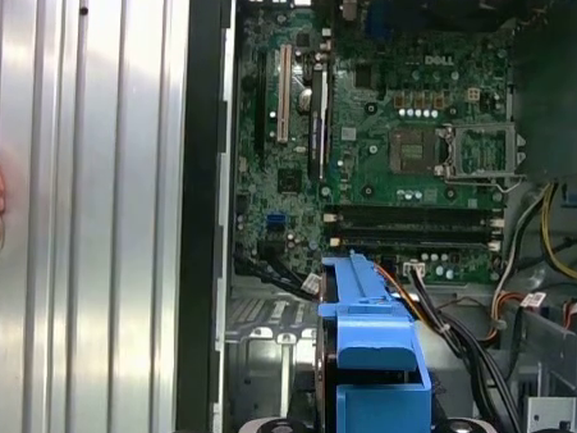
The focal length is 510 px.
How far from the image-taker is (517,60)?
440 mm

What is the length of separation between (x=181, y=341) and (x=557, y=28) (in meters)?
0.348

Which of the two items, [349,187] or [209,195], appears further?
[349,187]

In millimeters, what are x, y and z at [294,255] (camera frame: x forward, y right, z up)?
(460, 6, -35)

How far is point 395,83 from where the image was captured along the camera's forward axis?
453mm

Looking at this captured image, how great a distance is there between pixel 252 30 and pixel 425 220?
0.233 metres

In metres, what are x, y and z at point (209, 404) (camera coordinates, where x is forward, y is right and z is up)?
(0.313, -0.047, -0.113)

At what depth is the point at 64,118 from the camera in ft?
1.620

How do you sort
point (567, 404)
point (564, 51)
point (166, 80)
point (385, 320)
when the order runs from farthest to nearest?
point (166, 80), point (564, 51), point (567, 404), point (385, 320)

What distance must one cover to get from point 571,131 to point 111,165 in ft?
1.297

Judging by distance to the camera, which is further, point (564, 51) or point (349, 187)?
point (349, 187)

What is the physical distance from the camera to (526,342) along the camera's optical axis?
0.388 metres

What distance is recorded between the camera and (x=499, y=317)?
43.2 cm

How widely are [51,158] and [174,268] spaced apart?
15.6 cm

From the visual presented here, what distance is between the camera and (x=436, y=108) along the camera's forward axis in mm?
443

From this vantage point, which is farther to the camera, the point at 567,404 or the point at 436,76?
the point at 436,76

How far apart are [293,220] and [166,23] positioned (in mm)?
224

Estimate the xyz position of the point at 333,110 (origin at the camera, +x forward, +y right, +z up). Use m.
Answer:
(0.457, 0.041, 0.096)

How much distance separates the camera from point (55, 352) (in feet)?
1.626

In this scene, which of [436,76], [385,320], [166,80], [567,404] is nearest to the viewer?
[385,320]

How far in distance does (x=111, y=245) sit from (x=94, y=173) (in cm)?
7.0

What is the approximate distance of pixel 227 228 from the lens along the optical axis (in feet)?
1.035

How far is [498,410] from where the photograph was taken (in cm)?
36.0
